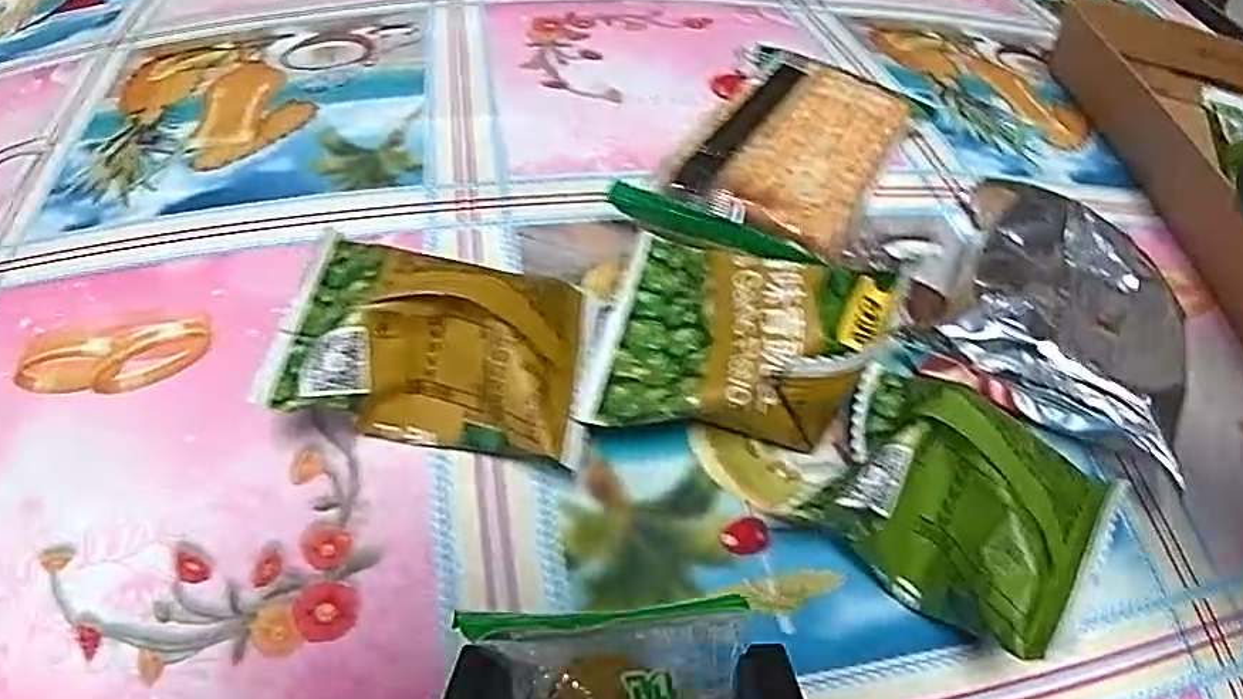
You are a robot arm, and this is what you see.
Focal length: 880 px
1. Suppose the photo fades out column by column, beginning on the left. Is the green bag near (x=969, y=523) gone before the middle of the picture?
no
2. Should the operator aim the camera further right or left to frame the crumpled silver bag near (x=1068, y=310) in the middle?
right
